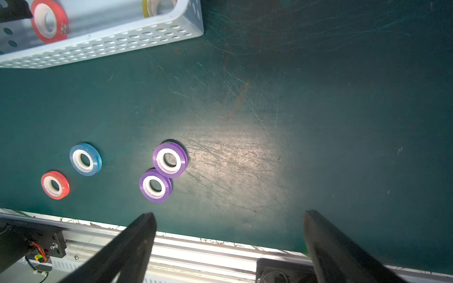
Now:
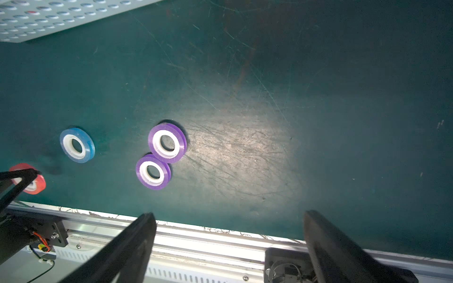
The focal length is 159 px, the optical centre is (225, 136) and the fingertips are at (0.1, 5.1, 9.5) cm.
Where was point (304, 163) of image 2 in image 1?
[291, 180]
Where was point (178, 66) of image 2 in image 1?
[182, 94]
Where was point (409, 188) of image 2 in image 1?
[378, 203]
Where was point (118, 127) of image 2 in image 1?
[125, 144]
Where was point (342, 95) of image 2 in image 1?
[321, 124]
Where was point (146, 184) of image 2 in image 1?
[148, 197]
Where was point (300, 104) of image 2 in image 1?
[286, 130]
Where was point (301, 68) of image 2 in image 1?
[286, 100]
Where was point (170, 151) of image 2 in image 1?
[172, 167]
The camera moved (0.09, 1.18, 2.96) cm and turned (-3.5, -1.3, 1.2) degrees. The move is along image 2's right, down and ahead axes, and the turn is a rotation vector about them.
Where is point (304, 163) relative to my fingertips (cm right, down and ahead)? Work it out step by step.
Same point in image 1: (291, 180)
Lens distortion: small
With the camera's turn undone = (291, 180) rotated by (3.5, 1.3, -1.2) degrees = (295, 169)
Parallax in x = 295 − 304 = -9 px, too small to triangulate
Estimated depth ≈ 19.9 cm
Right of the camera ≈ 9.9 cm
Down from the camera ≈ 3.1 cm
From the fingertips = (right, down, depth) − fingertips = (9.9, 3.1, 19.9) − (0.1, 5.1, 9.5) = (9.8, -2.0, 10.4) cm
Between the fingers? no
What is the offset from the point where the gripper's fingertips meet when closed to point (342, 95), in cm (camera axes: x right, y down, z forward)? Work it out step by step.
Same point in image 1: (321, 124)
Lens distortion: small, but non-square pixels can throw off triangulation
Estimated depth ≈ 17.1 cm
Right of the camera ≈ 12.6 cm
Down from the camera ≈ -4.1 cm
From the fingertips = (right, down, depth) − fingertips = (12.6, -4.1, 17.1) − (0.1, 5.1, 9.5) = (12.5, -9.2, 7.6) cm
Between the fingers? no
